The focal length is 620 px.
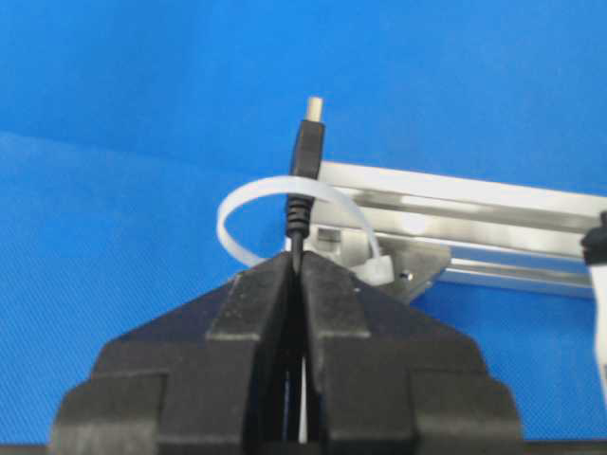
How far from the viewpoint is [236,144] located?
0.258 meters

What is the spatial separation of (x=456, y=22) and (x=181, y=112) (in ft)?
0.496

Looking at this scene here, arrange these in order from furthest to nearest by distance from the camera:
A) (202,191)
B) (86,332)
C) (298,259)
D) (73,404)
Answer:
(202,191), (86,332), (298,259), (73,404)

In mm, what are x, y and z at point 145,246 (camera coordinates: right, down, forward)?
(-57, 4, 228)

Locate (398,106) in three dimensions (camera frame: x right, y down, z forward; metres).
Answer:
(0.045, -0.059, 0.279)

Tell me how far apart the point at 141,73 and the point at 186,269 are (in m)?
0.101

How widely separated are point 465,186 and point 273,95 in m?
0.099

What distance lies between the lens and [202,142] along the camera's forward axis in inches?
10.09

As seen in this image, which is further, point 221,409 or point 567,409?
point 567,409

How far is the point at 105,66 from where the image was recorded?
27.3 cm

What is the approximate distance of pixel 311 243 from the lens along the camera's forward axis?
0.204 meters

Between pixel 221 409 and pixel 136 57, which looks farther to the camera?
pixel 136 57

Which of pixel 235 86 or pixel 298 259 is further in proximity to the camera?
pixel 235 86

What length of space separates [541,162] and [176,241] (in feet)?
0.528

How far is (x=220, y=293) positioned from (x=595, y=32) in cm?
29.0

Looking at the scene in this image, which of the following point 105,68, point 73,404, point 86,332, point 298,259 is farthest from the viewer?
point 105,68

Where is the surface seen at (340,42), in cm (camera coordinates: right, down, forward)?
(2.0, -9.4, 29.8)

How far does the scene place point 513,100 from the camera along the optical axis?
0.289 m

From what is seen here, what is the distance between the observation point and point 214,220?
23.7 centimetres

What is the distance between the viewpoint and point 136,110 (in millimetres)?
261

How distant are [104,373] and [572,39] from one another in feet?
1.021

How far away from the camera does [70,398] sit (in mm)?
79

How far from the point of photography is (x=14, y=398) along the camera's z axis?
7.66 inches
